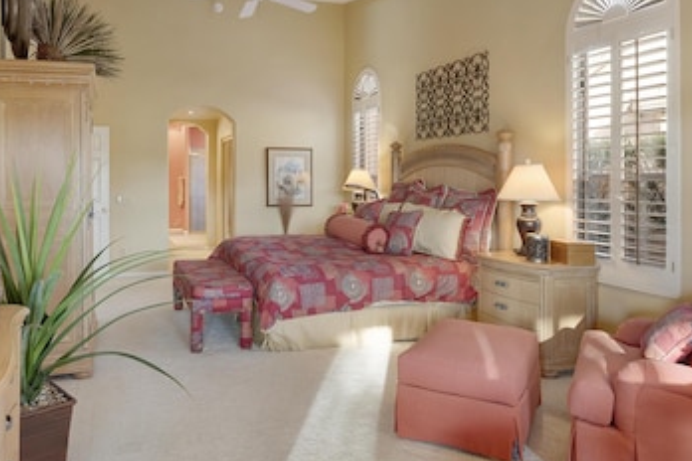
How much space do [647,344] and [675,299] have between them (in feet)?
4.96

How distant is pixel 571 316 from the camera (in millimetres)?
4108

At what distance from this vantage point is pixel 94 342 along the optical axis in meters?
4.23

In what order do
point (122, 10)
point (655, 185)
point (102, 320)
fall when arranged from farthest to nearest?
point (122, 10), point (102, 320), point (655, 185)

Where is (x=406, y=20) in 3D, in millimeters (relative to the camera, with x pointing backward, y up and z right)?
(-6391, 2276, 634)

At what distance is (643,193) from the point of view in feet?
13.7

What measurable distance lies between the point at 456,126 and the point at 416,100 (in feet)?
2.41

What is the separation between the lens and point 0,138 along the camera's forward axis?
10.6 feet

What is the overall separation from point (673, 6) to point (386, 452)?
10.7ft

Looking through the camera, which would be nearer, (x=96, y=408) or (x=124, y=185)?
(x=96, y=408)

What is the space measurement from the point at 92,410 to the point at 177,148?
357 inches

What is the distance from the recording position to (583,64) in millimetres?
4552

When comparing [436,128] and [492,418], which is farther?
[436,128]

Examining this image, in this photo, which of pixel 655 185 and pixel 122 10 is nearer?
pixel 655 185

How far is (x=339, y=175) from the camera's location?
778 cm

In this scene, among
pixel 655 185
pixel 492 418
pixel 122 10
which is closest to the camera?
pixel 492 418

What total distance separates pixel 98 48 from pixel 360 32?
13.5 feet

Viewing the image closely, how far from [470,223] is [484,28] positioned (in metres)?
1.79

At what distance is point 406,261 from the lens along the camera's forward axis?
4.83 meters

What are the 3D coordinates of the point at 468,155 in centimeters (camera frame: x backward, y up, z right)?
(-555, 70, 109)

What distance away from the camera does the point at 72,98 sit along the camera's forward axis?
10.9 ft

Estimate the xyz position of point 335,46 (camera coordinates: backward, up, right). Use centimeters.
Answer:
(-757, 239, -16)

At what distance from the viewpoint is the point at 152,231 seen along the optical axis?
687cm
